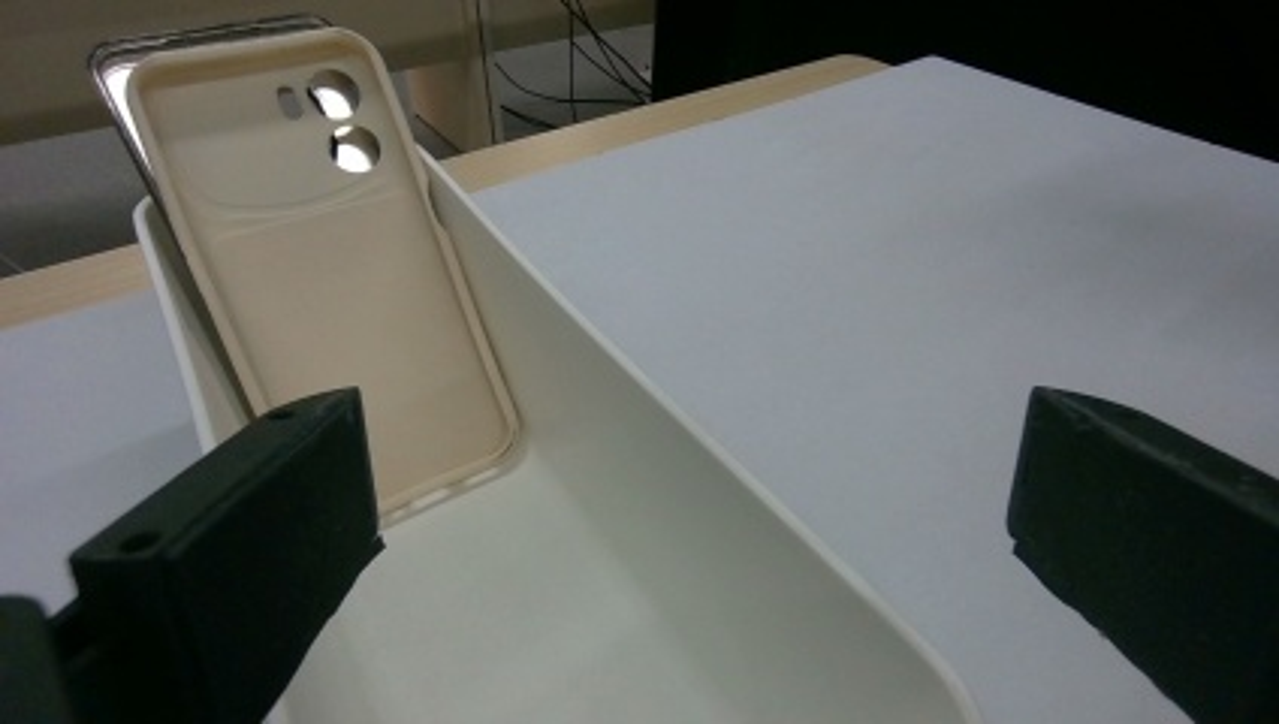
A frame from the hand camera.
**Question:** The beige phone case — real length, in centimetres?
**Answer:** About 17.1 cm.

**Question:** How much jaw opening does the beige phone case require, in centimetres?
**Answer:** It's about 8.2 cm across.

